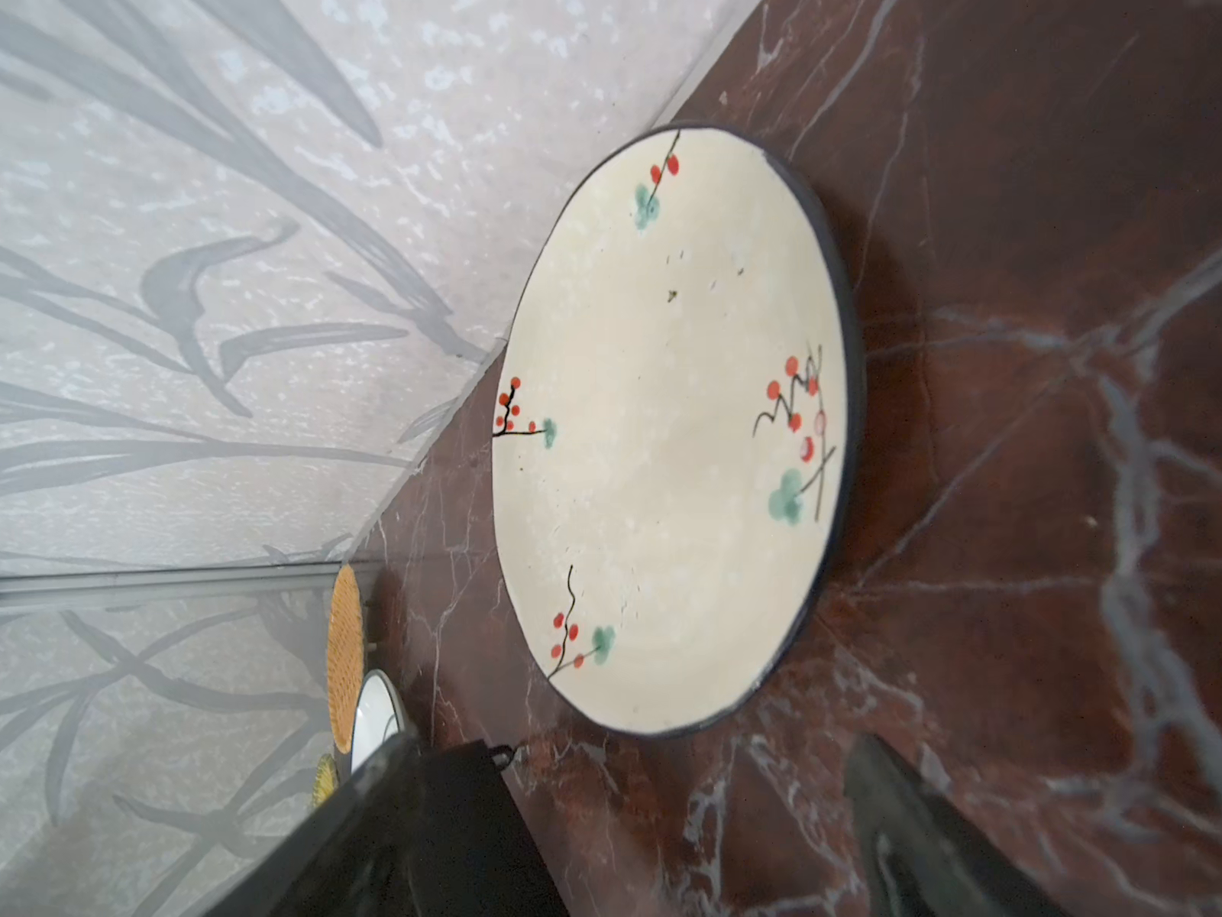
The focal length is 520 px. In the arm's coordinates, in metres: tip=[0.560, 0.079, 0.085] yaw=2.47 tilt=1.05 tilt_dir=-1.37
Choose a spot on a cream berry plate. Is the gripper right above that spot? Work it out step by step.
Cream berry plate: pixel (674, 428)
Where the gripper would land: (846, 689)
Offset right in the picture ≈ -0.056 m
Offset up in the picture ≈ 0.073 m
Picture right, in the arm's axes = (cos(yaw), sin(yaw)) = (cos(2.47), sin(2.47)) = (-0.783, 0.622)
Picture up, in the arm's axes = (-sin(yaw), cos(yaw)) = (-0.622, -0.783)
Move = offset right × picture right + offset up × picture up = -0.056 × (-0.783, 0.622) + 0.073 × (-0.622, -0.783) = (-0.002, -0.092) m
Goal = tip + move = (0.560, 0.079) + (-0.002, -0.092) = (0.558, -0.013) m
Distance to move = √((-0.002)² + (-0.092)²) = 0.092 m
Lined up (within 0.02 m)? 0.092 ≥ 0.02, so no
